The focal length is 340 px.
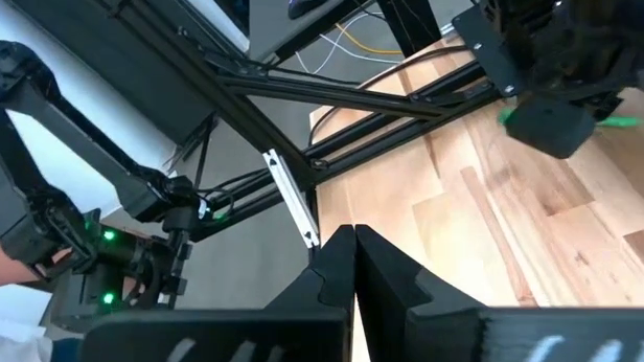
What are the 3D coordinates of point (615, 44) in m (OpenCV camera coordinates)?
(0.217, -0.101, 0.247)

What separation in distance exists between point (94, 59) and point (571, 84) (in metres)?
2.921

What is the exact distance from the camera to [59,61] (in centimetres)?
235.3

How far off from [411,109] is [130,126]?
2.823 meters

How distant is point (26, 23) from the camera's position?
223.6cm

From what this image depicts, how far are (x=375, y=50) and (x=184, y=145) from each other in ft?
6.185

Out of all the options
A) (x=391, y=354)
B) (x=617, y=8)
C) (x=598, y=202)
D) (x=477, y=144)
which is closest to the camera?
(x=391, y=354)

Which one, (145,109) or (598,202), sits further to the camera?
(145,109)

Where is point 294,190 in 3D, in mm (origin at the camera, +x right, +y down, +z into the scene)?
(-41, 15, 500)

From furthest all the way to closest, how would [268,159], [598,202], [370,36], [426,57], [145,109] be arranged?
1. [145,109]
2. [370,36]
3. [426,57]
4. [268,159]
5. [598,202]

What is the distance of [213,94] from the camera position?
416 mm

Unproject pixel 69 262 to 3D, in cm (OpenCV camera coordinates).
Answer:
(-31.0, 10.0, 41.4)

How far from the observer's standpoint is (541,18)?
0.381 metres

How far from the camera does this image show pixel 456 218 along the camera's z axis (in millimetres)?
401

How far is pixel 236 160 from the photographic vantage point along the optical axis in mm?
2436

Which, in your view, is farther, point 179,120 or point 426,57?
point 179,120

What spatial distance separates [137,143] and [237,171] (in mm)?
1053

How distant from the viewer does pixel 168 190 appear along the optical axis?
576 mm

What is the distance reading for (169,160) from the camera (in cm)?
298.1

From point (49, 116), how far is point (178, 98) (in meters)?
2.534

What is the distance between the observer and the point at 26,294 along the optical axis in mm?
2794

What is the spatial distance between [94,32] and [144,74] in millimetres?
399
